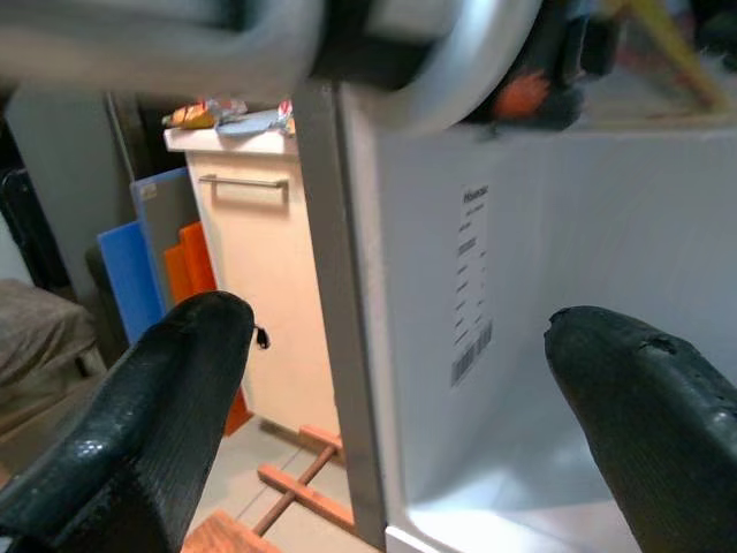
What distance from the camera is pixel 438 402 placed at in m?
0.237

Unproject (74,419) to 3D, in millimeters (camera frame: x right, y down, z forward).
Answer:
(-37, 19, 58)

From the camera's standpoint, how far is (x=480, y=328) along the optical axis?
0.871 ft

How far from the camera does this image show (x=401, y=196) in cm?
17.9

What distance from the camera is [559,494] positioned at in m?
0.246

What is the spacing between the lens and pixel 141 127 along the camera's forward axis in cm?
95.5

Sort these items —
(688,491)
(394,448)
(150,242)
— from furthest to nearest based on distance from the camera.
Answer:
(150,242), (394,448), (688,491)

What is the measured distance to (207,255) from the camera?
3.318 ft

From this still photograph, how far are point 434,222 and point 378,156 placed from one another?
0.051 metres

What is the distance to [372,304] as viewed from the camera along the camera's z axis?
184mm

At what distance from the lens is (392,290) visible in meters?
0.187

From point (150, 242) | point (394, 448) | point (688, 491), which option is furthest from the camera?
point (150, 242)

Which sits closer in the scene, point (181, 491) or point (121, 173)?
point (181, 491)

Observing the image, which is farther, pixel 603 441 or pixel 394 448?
pixel 394 448

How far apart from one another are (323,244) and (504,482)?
17.7 centimetres

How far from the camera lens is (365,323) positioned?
188 millimetres

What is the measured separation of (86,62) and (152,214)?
0.915m

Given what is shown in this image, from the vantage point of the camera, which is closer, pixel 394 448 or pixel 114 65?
pixel 114 65

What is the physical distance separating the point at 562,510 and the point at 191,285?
0.903 meters

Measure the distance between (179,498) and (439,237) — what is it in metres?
0.162

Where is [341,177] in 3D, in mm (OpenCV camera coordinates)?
(-9, -33, 163)

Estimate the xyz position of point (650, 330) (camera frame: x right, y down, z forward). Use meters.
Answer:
(0.048, 0.010, 0.078)

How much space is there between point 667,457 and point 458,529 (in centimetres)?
19.9
